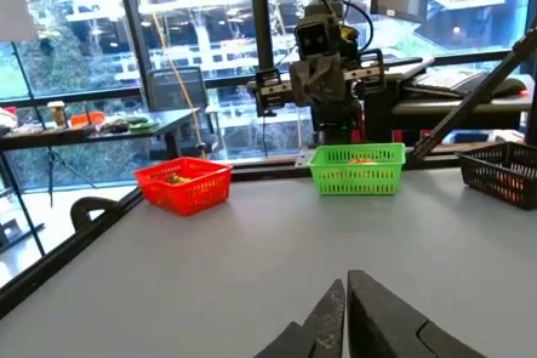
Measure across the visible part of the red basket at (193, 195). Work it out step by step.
Real span ≈ 15.7 cm
Opposite edges: (146, 197), (231, 172)
Span in the image = √((231 - 146)² + (197 - 172)²) = 89 px
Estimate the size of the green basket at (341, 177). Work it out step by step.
Real span ≈ 14.0 cm
Opposite edges: (310, 169), (400, 169)
Span in the image = 400 - 310 = 90 px
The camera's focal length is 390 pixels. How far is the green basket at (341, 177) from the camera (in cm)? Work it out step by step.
Distance = focal length · real span / span in the image = 390 · 14.0 / 90 = 60.7 cm
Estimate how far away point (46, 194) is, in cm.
349.2
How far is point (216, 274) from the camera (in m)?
0.452
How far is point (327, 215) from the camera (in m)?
0.577
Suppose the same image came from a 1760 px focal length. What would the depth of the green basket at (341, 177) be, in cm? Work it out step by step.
Distance = focal length · real span / span in the image = 1760 · 14.0 / 90 = 273.8 cm
